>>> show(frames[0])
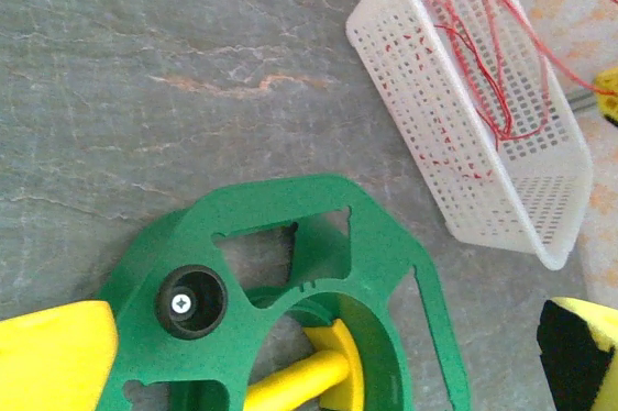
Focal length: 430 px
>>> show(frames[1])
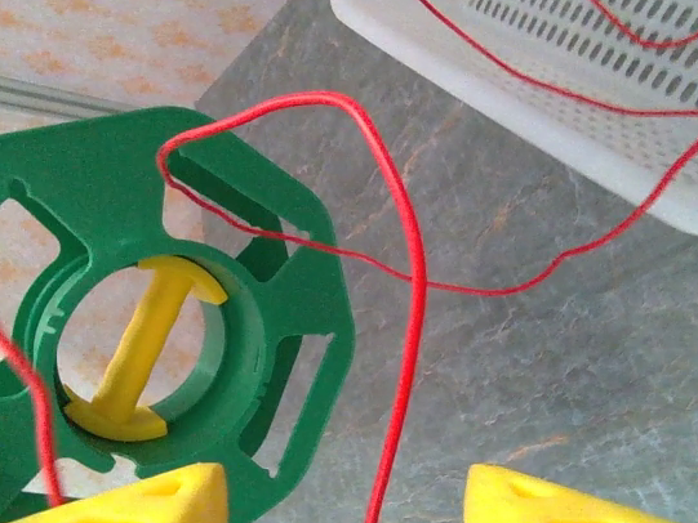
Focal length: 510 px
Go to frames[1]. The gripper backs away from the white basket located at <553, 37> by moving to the left.
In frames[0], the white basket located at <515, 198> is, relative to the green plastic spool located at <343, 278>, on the right.
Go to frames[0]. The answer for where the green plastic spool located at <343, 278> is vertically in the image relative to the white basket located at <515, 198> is down.
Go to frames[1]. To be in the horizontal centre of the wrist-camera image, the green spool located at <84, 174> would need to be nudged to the right.
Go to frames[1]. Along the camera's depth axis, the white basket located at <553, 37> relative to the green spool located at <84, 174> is farther.
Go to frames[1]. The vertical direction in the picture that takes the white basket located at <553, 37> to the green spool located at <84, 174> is down.
